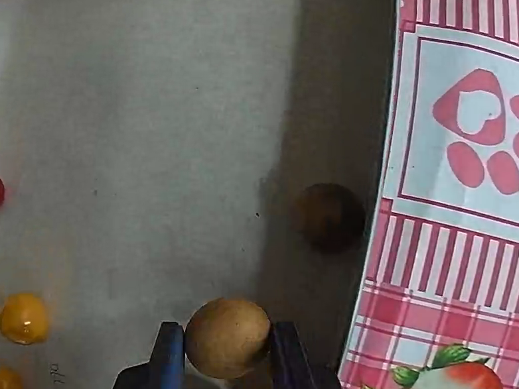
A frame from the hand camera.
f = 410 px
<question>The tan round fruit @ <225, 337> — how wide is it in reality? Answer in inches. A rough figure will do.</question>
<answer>1 in</answer>
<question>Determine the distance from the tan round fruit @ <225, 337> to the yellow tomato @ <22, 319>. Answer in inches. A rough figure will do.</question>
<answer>4 in</answer>
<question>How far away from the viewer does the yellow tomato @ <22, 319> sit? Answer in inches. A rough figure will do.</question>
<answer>6 in</answer>
